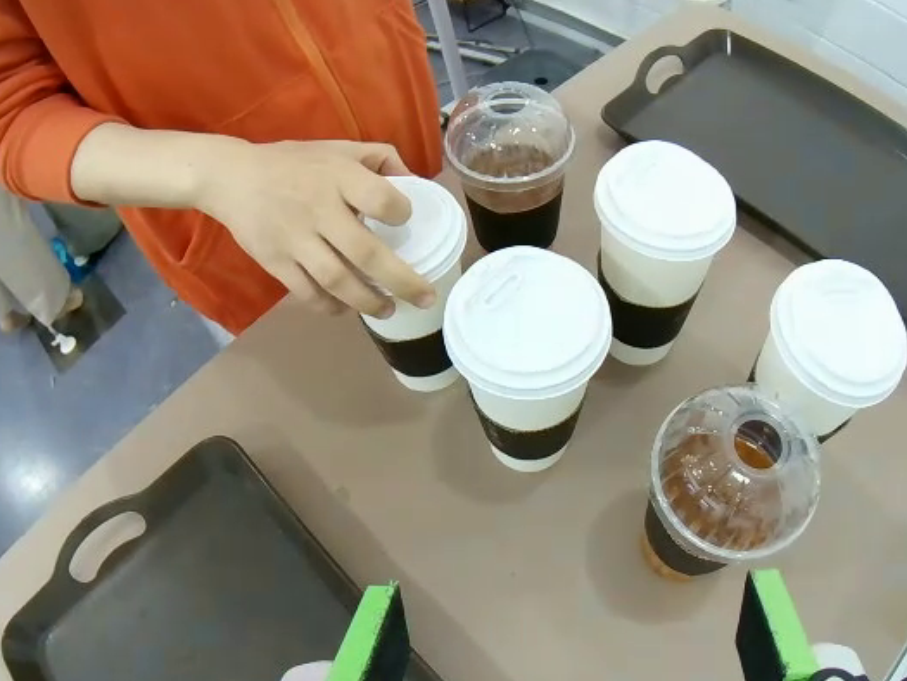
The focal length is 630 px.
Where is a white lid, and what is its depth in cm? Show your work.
Pixel: (526, 315)
Edge pixels: (444, 321), (610, 321)
Size in the image = 610 - 444 = 166 px
Real size ~ 8.8 cm
Depth = focal length * real size / size in the image = 630 * 8.8 / 166 = 33.4 cm
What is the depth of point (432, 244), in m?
0.357
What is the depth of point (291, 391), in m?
0.522
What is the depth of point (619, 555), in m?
0.419
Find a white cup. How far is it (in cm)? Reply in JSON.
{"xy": [833, 358], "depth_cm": 27.9}
